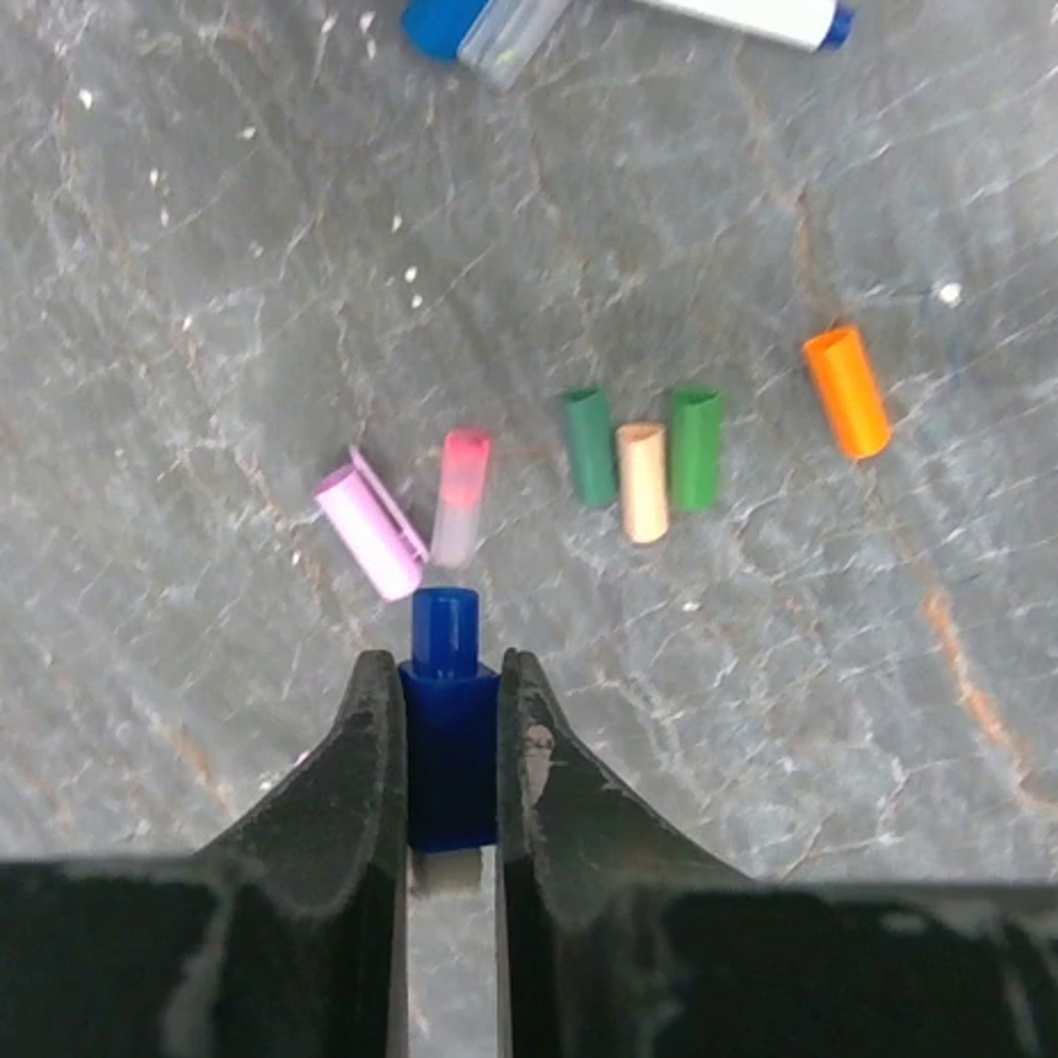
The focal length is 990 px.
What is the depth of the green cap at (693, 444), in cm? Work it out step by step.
True size ≈ 3.2 cm
Endpoints: (689, 509), (698, 386)
Size in the image = √((698 - 689)² + (509 - 386)²) = 123 px
Depth = focal length × true size / size in the image = 990 × 3.2 / 123 = 25.8 cm
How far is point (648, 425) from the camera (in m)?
0.263
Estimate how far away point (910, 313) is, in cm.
23.1
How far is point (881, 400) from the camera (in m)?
0.242
